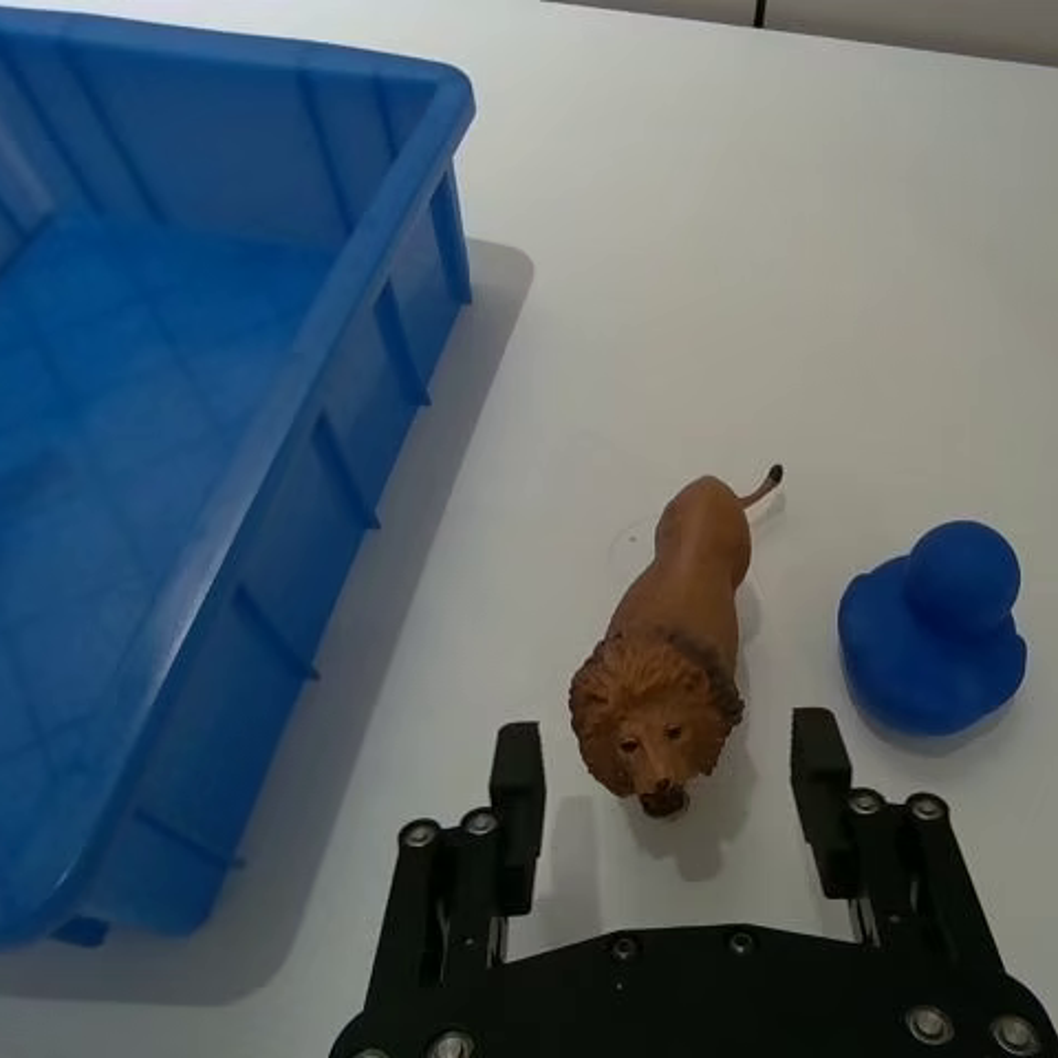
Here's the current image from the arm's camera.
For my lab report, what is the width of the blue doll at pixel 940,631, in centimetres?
4.1
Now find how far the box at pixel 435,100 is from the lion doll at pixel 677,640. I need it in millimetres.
171
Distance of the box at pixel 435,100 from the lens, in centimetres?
23.9
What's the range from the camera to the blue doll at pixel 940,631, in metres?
0.204
